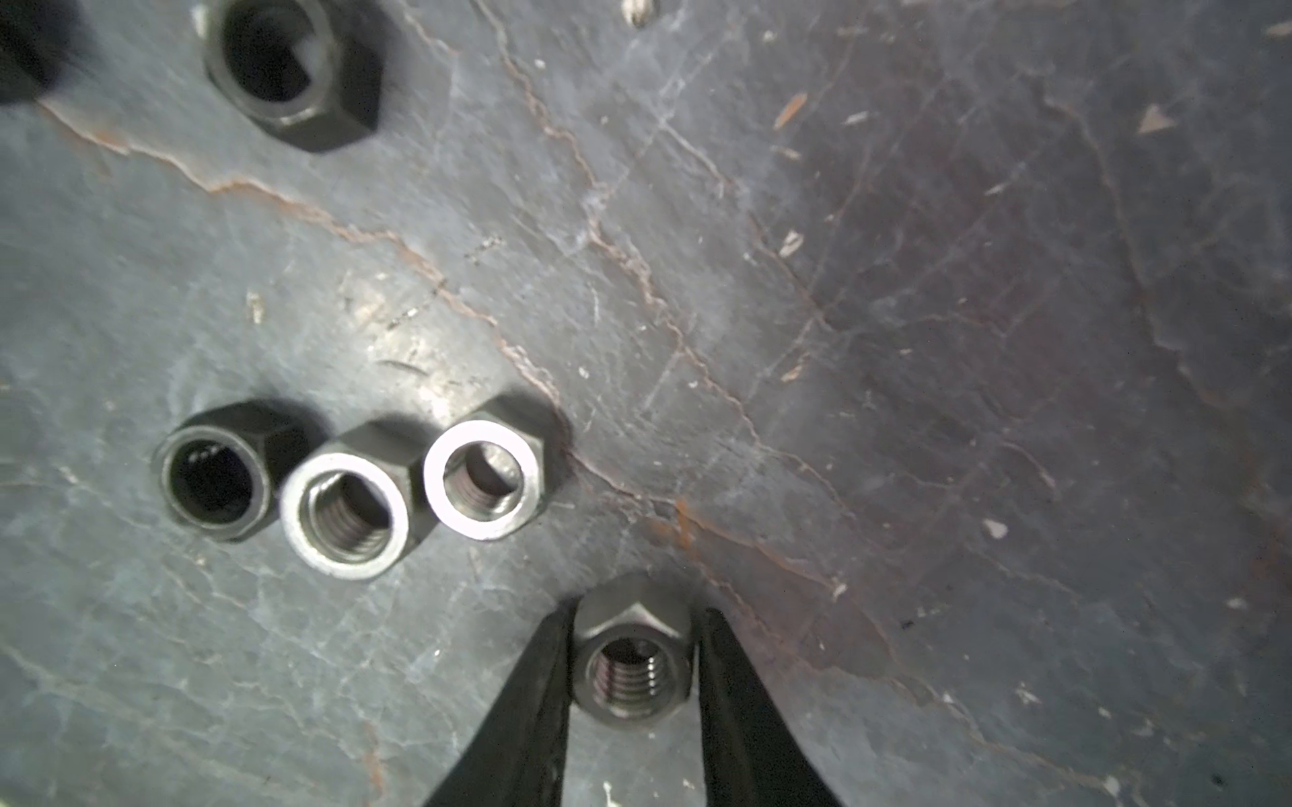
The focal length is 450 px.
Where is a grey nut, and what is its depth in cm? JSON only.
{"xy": [289, 65], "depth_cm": 7.8}
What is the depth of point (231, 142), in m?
0.081
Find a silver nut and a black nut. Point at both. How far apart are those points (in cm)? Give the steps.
Silver nut: at (356, 514), depth ~ 9.3 cm
Black nut: at (222, 463), depth ~ 8.6 cm
Difference in the image plane ~ 2.4 cm
Depth difference = 9.3 - 8.6 = 0.7 cm
Total distance = sqrt(difference in the image plane**2 + depth difference**2) = sqrt(2.4**2 + 0.7**2) = 2.5 cm
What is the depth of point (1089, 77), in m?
0.080
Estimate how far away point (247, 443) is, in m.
0.079
